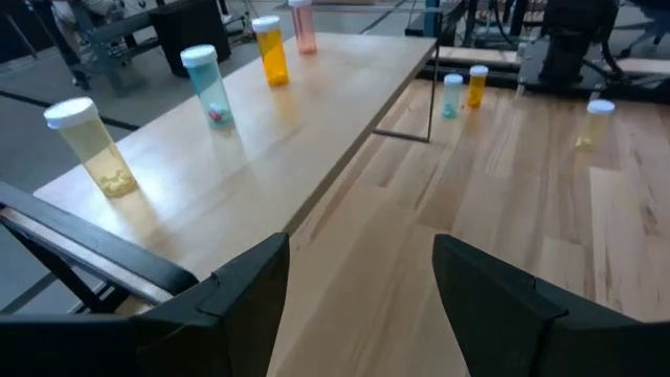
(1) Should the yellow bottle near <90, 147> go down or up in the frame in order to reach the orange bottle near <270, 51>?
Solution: up
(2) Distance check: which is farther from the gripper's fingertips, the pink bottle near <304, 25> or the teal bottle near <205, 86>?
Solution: pink bottle
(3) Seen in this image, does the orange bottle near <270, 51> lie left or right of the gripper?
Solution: left
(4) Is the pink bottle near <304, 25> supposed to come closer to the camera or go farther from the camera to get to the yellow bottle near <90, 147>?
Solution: closer
